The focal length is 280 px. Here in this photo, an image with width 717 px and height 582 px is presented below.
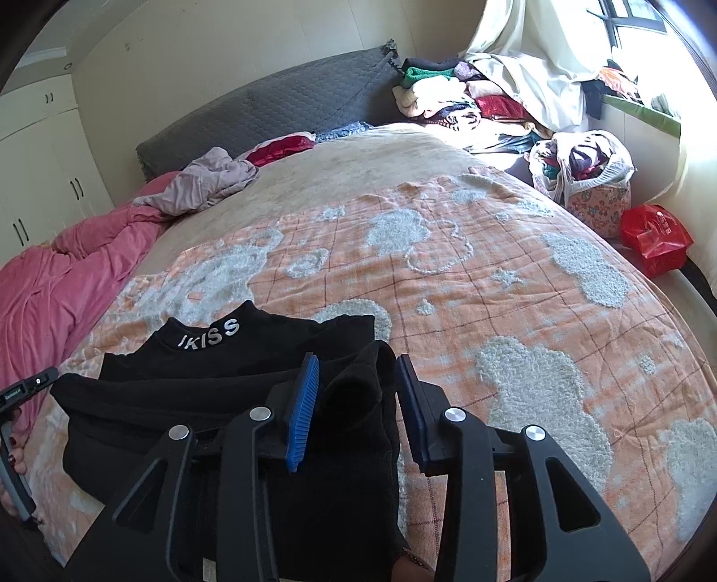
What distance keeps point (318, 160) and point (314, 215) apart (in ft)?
2.05

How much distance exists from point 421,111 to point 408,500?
161.6 cm

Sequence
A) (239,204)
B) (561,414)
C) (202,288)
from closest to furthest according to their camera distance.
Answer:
(561,414) < (202,288) < (239,204)

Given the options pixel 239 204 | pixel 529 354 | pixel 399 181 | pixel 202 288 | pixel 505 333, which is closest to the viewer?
pixel 529 354

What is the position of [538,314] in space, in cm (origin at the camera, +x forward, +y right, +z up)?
(21.0, 16.5, -1.8)

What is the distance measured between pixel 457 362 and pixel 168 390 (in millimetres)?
251

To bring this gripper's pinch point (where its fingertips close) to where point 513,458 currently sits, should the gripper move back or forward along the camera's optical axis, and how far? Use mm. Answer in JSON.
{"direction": "back", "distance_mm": 66}

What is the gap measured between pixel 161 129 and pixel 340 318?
2562mm

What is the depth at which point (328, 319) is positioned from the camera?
0.28 meters

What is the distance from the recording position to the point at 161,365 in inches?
10.47

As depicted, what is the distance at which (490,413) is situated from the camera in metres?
0.16

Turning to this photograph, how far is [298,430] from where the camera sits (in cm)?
7.7

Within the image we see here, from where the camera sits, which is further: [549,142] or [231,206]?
[549,142]

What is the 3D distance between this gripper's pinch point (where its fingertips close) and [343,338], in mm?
103

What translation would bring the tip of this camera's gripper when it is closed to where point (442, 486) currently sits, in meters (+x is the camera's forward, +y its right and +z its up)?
(0.000, 0.051, -0.079)

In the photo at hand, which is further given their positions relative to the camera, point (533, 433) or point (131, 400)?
point (131, 400)

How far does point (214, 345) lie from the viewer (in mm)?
277

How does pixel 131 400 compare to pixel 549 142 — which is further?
pixel 549 142

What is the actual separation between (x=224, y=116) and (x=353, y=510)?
221.4 centimetres

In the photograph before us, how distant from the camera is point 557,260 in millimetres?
248

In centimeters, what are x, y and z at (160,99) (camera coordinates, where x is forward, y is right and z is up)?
(143.0, -166.8, 166.1)

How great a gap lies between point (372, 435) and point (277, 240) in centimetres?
40.5

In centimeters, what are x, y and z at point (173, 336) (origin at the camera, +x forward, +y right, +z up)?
(29.7, -23.6, -5.5)

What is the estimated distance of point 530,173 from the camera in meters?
1.06

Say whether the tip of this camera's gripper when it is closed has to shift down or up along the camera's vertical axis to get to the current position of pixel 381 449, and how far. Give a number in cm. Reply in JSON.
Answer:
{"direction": "down", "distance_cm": 5.6}

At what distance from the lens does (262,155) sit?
140.4 centimetres

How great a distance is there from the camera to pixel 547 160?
0.94 metres
